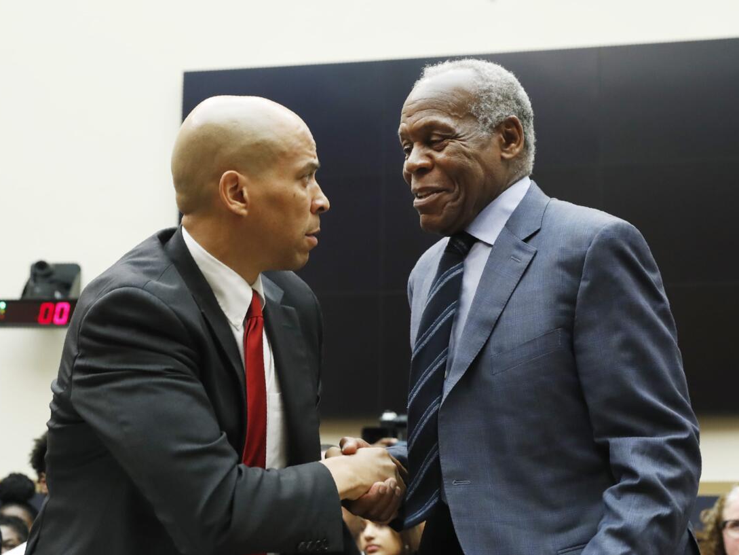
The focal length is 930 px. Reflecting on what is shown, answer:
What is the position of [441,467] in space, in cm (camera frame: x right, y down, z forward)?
(14, 36, 178)

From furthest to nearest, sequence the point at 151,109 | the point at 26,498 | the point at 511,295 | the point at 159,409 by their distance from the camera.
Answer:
the point at 151,109 → the point at 26,498 → the point at 511,295 → the point at 159,409

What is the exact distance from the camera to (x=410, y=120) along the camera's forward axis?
1.99 m

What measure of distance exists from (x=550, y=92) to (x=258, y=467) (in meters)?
5.12

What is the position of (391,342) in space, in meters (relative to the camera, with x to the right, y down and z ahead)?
(0.15, 0.44, 6.28)

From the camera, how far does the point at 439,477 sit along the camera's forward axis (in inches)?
71.7

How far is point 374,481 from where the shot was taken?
1780 mm

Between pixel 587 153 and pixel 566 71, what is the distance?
1.93 ft

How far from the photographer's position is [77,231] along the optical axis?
716 centimetres

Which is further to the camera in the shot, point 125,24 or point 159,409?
point 125,24

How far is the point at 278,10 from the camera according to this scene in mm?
6988

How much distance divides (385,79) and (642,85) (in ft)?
5.71

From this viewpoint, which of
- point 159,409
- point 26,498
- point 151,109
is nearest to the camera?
point 159,409

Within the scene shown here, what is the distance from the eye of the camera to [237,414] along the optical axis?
65.5 inches

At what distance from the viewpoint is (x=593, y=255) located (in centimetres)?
169

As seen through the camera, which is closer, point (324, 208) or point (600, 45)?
point (324, 208)

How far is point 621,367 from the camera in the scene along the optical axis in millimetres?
1619

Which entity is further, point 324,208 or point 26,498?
point 26,498

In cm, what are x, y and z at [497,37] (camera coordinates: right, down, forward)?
(91, -170, 665)

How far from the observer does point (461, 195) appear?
6.38 ft

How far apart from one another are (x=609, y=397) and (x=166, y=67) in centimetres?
619

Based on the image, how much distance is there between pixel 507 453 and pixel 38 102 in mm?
6547

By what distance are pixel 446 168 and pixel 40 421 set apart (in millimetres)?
5897
